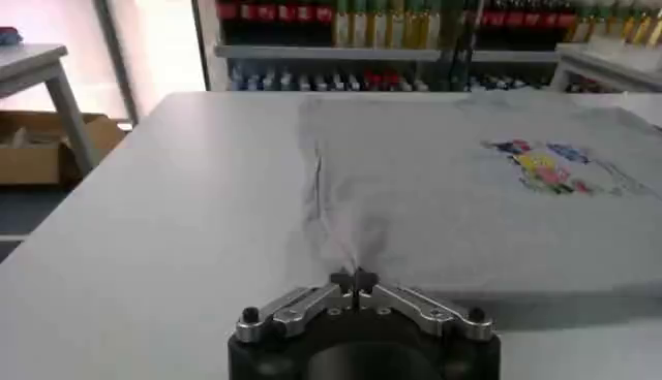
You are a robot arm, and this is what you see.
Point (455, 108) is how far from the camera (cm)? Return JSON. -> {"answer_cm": 59.8}
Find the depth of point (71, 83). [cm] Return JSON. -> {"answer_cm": 192.5}
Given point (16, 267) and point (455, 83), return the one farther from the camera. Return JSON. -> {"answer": "point (455, 83)"}
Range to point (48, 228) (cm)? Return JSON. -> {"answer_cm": 30.8}
